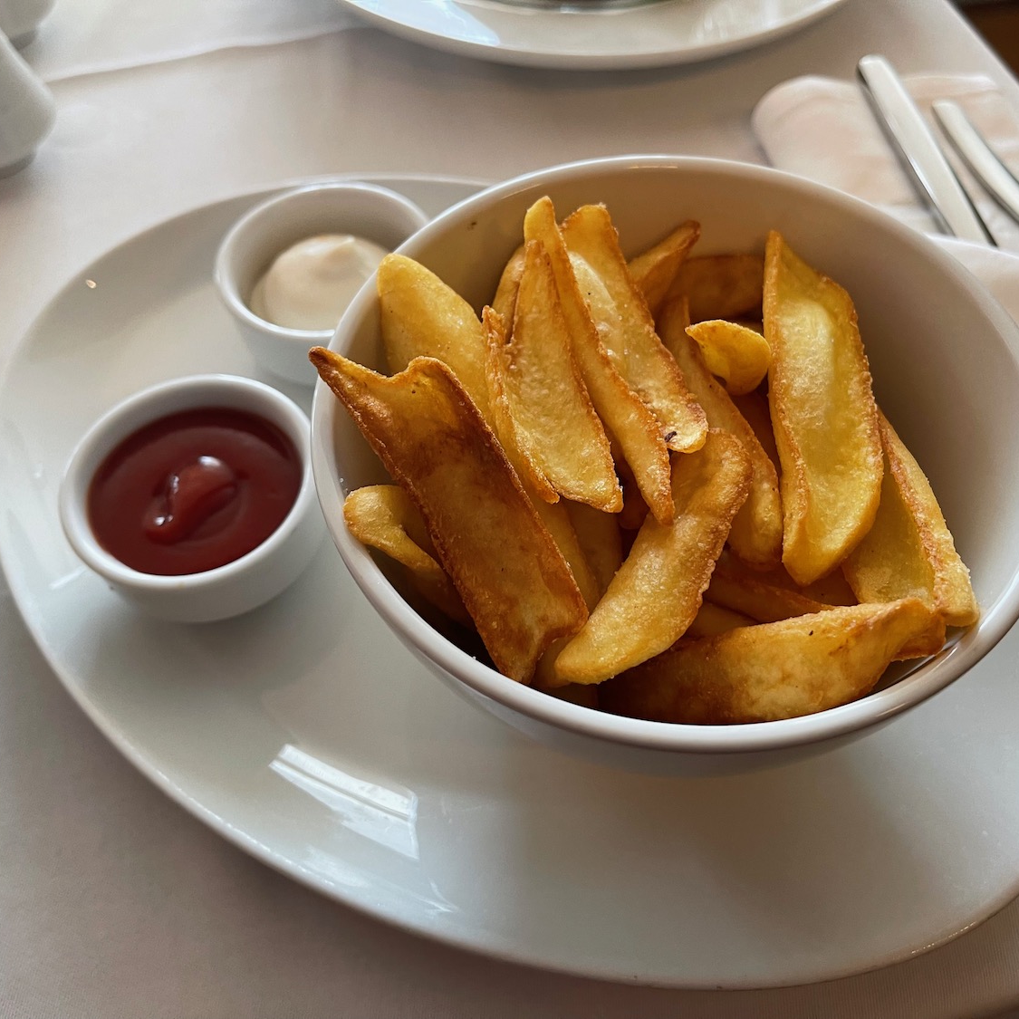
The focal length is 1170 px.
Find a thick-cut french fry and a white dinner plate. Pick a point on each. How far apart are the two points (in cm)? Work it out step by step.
Thick-cut french fry: pixel (819, 416), depth: about 26.5 cm
White dinner plate: pixel (485, 790), depth: about 28.0 cm
Difference across the image: about 11.6 cm
Depth difference = 28.0 - 26.5 = 1.5 cm
Distance = sqrt(difference across the image^2 + depth difference^2) = sqrt(11.6^2 + 1.5^2) = 11.7 cm
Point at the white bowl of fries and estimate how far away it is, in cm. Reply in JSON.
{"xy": [687, 461], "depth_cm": 26.3}
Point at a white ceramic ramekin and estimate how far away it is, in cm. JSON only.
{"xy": [227, 576], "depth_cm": 28.7}
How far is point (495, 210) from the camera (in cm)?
30.0
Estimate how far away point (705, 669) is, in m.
0.243
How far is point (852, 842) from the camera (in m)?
0.268
